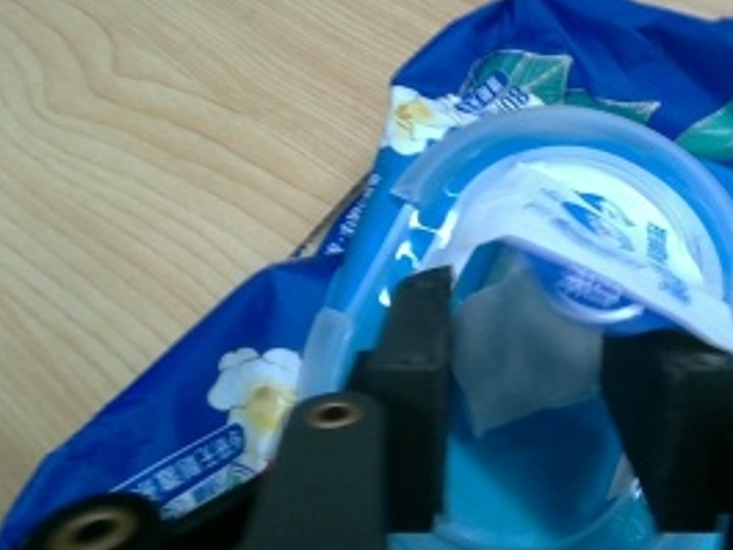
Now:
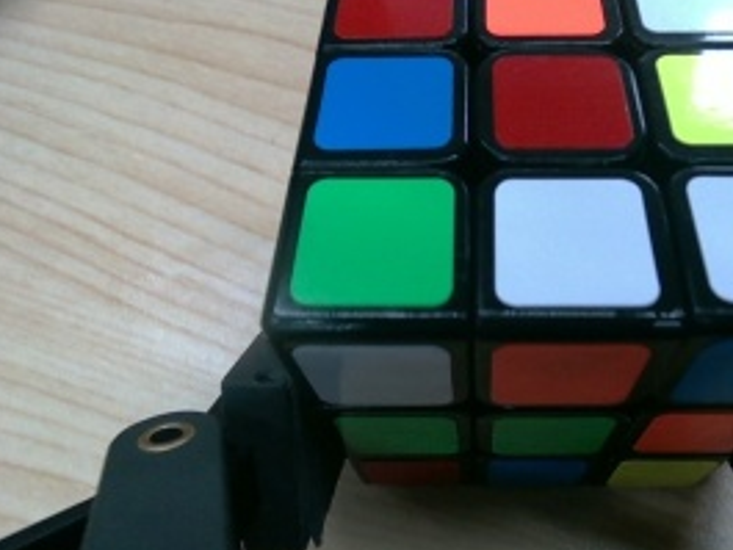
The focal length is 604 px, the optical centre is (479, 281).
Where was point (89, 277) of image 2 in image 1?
out of view
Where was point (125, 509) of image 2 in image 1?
on the gripper
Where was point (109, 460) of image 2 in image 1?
on the gripper
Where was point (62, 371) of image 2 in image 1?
out of view
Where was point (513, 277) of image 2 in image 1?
out of view
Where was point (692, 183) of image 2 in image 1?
out of view
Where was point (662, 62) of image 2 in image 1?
out of view
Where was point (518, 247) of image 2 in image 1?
out of view
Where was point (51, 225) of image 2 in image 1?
out of view
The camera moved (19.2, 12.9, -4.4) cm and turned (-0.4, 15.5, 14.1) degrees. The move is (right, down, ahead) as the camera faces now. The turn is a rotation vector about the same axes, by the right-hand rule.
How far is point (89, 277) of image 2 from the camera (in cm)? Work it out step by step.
Same point in image 1: out of view, so can't triangulate
Depth ~ 12.0 cm
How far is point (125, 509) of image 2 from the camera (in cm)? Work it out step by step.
Same point in image 1: it moves with the camera, so can't triangulate
Depth ~ 5.3 cm
